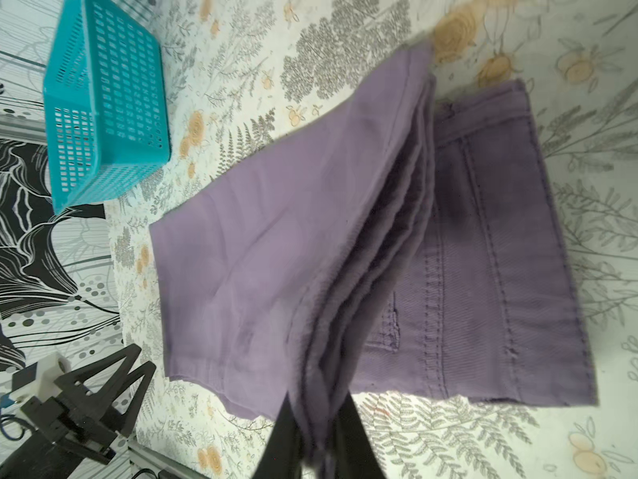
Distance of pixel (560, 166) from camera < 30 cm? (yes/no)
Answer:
Yes.
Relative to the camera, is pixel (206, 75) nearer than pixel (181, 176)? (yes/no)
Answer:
Yes.
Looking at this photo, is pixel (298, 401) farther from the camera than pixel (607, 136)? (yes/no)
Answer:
No.
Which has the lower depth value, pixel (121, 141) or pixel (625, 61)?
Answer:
Pixel (625, 61).
